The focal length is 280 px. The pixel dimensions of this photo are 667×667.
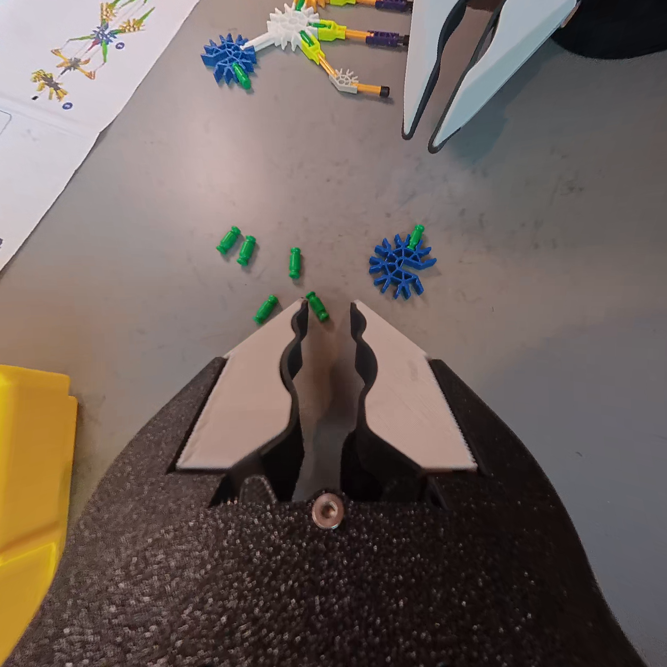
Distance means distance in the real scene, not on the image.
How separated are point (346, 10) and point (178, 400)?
0.973ft

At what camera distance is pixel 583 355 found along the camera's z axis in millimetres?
150

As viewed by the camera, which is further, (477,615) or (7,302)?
(7,302)

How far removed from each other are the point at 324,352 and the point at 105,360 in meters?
0.122

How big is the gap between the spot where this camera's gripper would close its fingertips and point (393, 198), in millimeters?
82

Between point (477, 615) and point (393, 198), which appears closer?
point (477, 615)

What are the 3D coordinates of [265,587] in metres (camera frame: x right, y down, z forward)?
(-0.010, 0.039, 0.043)

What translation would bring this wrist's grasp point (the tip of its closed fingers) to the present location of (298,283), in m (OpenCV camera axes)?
(-0.020, -0.015, 0.011)

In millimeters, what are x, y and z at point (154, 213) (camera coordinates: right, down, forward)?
(-113, -76, 176)

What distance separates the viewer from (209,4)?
0.215 m

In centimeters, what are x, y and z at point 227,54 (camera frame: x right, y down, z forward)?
(-7.5, -19.7, 19.7)

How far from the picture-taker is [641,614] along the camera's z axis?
0.406 ft

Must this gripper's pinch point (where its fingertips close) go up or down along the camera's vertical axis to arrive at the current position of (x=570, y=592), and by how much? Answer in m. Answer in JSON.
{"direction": "down", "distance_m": 0.057}

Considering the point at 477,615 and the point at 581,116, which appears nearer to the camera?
the point at 477,615

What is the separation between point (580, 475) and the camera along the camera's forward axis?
0.450ft

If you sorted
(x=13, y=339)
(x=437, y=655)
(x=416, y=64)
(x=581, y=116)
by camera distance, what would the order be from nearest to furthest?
(x=437, y=655) < (x=416, y=64) < (x=13, y=339) < (x=581, y=116)

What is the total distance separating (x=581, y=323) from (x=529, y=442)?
7.2 cm

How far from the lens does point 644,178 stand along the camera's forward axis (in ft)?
0.567

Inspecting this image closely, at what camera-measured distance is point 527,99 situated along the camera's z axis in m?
0.189

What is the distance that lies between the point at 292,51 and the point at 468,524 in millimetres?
288

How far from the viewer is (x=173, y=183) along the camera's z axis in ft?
0.593

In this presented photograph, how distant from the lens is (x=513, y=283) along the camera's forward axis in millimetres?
161

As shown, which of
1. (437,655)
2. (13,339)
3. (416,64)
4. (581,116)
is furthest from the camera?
(581,116)

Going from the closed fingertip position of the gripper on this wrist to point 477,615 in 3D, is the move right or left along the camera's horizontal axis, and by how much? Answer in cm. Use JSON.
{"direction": "right", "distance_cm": 2.1}

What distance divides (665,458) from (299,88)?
0.304 metres

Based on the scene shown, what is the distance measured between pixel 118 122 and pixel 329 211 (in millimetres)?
161

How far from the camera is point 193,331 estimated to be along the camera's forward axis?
0.159 meters
